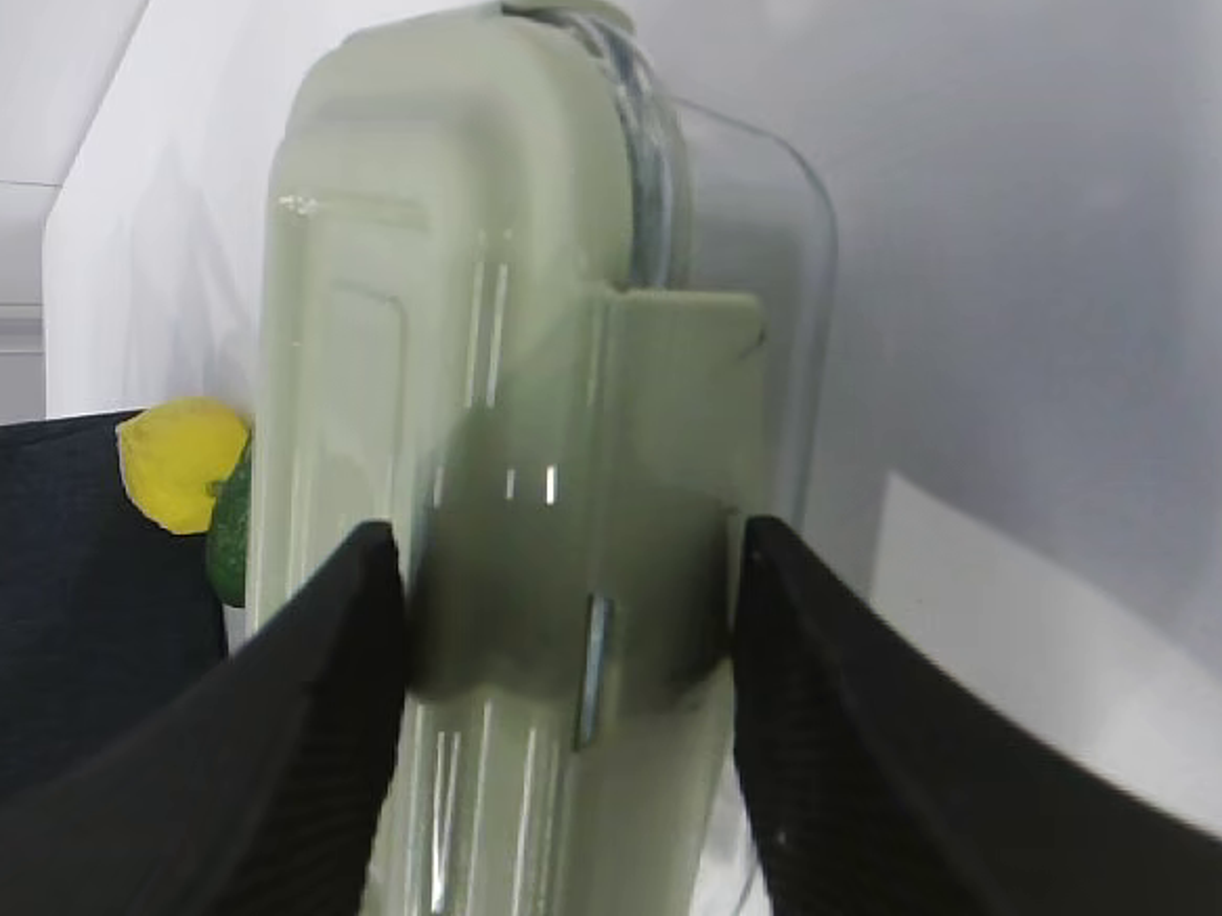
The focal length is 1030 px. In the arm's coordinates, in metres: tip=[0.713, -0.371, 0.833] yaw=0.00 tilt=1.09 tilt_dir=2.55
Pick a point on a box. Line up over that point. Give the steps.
Box: at (529, 458)
Spot straight below the gripper: (564, 591)
Offset right in the picture ≈ 0.017 m, ignoring height (the point only appears left of the landing spot because of the viewpoint)
Offset up in the picture ≈ 0.016 m
Picture right, in the arm's axes = (cos(yaw), sin(yaw)) = (cos(0.00), sin(0.00)) = (1.000, 0.000)
Picture up, in the arm's axes = (-sin(yaw), cos(yaw)) = (0.000, 1.000)
Move = offset right × picture right + offset up × picture up = 0.017 × (1.000, 0.000) + 0.016 × (0.000, 1.000) = (0.017, 0.016) m
Target = tip + move = (0.713, -0.371) + (0.017, 0.016) = (0.730, -0.355) m
Distance to move = √(0.017² + 0.016²) = 0.023 m
Lined up before the move (within 0.02 m)? 0.023 ≥ 0.02, so no
